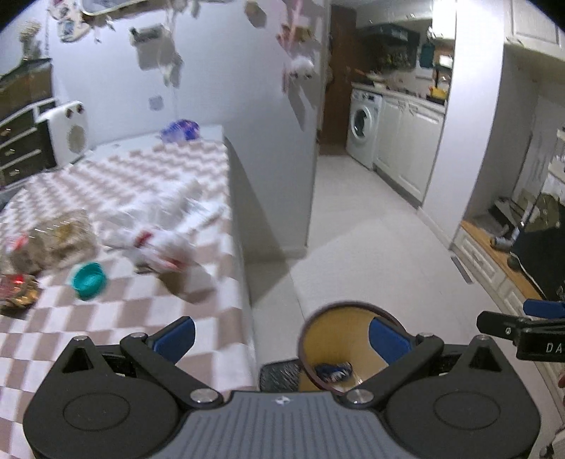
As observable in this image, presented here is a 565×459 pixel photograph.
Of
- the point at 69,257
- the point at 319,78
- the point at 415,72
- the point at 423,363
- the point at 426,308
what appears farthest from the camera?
the point at 415,72

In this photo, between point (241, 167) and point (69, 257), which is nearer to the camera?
point (69, 257)

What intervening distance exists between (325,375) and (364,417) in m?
0.674

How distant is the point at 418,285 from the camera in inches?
52.75

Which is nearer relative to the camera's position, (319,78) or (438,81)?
(319,78)

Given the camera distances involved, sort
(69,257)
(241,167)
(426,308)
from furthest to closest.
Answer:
(426,308), (241,167), (69,257)

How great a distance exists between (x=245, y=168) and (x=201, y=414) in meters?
1.139

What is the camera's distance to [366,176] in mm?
2466

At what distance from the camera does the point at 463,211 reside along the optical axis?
1428 mm

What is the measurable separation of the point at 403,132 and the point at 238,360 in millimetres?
2328

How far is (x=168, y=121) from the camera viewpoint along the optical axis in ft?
2.918

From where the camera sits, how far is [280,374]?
2.367 ft

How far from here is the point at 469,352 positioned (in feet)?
0.237

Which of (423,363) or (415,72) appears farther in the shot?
(415,72)

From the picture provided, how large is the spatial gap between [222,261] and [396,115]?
7.701ft

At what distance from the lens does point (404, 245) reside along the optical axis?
1623mm

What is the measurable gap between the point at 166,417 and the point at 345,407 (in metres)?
0.044

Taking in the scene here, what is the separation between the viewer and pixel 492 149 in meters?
1.119

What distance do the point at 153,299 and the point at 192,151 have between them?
51.3 cm

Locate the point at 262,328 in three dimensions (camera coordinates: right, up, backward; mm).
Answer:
(-84, -310, -1128)

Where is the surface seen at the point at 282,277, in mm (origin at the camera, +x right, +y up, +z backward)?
(1, -101, -1367)

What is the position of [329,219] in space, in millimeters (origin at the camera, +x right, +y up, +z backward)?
(332, 266, -1807)

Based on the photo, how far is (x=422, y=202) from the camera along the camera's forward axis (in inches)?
73.76
